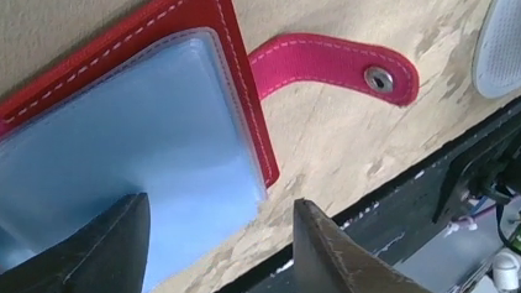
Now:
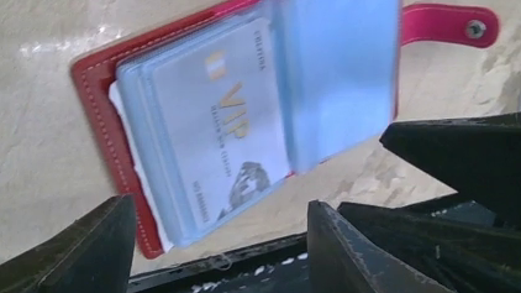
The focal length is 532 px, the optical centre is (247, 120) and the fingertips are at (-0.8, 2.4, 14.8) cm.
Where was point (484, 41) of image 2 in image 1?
[398, 96]
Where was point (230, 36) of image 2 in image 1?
out of view
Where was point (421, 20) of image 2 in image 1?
[295, 57]
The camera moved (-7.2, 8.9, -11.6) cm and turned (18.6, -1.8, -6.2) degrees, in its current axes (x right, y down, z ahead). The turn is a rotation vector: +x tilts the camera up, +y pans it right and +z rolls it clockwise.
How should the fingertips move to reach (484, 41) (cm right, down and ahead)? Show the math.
Match in image 1: (398, 96)
Lens distortion: small
Corrected for the turn = (398, 96) rotated by (-18.6, 1.8, 6.2) degrees = (416, 292)
Parallax in y = 292 − 41 = 251 px
Pixels from centre = 292 − 120 = 172 px
Depth = (focal length × move down − pixels from centre × move ahead) ÷ parallax = (532 × 8.9 − 172 × (-11.6)) ÷ 251 = (4734.8 − (-1995.2)) ÷ 251 = 6730 ÷ 251 = 26.8 cm
Right of the camera = (x − centre x) × depth ÷ focal length = (484 − 247) × 26.8 ÷ 532 = 11.9 cm
Down from the camera = (y − centre y) × depth ÷ focal length = (41 − 120) × 26.8 ÷ 532 = -4.0 cm
From the fingertips = (right, down, depth) − fingertips = (11.9, -4.0, 26.8) − (-0.8, 2.4, 14.8) = (12.7, -6.4, 12.0) cm
Would the fingertips close on that exact spot? no
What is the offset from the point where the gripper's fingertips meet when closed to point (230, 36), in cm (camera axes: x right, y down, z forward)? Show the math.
Match in image 1: out of view, so can't triangulate
Depth by eye ≈ 20.6 cm
Right of the camera = (x − centre x) × depth ÷ focal length = (230 − 247) × 20.6 ÷ 532 = -0.7 cm
Down from the camera = (y − centre y) × depth ÷ focal length = (36 − 120) × 20.6 ÷ 532 = -3.3 cm
From the fingertips = (right, down, depth) − fingertips = (-0.7, -3.3, 20.6) − (-0.8, 2.4, 14.8) = (0.1, -5.7, 5.8) cm
Would the fingertips close on that exact spot? no
